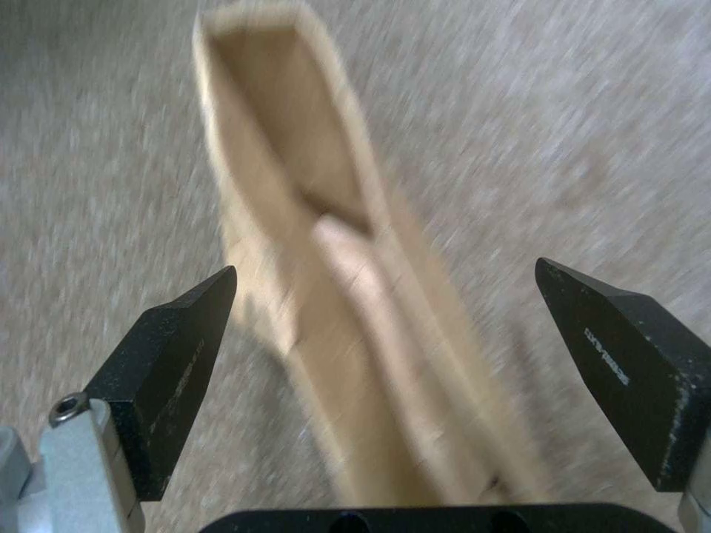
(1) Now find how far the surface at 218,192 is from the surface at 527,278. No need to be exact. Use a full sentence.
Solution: distance from the surface at 527,278 to the surface at 218,192 is roughly 15 cm
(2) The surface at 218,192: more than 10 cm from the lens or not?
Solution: yep
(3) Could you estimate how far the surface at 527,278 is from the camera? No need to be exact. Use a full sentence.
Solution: The surface at 527,278 has a depth from the camera of 17 cm.
